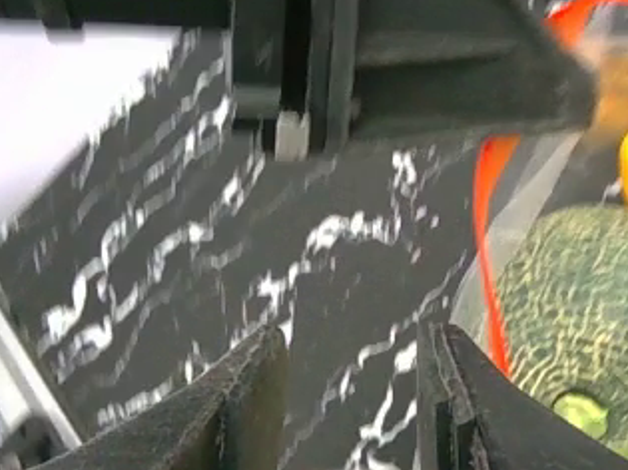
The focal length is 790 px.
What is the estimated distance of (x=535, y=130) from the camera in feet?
0.679

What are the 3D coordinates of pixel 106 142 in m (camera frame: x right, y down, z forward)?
(-0.166, -0.075, 0.655)

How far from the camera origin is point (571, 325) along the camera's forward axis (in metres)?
0.290

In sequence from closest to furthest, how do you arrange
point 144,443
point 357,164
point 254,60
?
point 144,443 < point 254,60 < point 357,164

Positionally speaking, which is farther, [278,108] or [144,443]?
[278,108]

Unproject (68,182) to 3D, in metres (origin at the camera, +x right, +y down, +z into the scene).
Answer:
(-0.197, -0.042, 0.657)

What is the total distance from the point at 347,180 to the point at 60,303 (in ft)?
0.795

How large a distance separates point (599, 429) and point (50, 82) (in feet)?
1.775

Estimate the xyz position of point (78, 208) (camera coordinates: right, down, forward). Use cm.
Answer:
(-18.4, -2.1, 63.9)

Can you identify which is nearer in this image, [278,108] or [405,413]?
[278,108]

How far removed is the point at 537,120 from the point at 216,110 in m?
0.430

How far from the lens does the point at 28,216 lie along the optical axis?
0.665 meters

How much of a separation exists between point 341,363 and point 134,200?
23.1 centimetres

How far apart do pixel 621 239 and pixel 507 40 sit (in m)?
0.137

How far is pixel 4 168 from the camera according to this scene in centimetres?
68.8

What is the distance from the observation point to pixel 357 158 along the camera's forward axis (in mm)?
528

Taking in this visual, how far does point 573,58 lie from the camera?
0.202m

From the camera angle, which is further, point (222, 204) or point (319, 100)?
point (222, 204)

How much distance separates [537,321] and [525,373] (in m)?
0.021

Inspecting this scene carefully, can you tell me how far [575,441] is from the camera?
8.4 centimetres

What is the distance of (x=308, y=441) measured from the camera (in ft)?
1.515

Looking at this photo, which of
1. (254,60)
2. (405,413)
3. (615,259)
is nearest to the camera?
(254,60)

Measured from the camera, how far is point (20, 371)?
596 mm
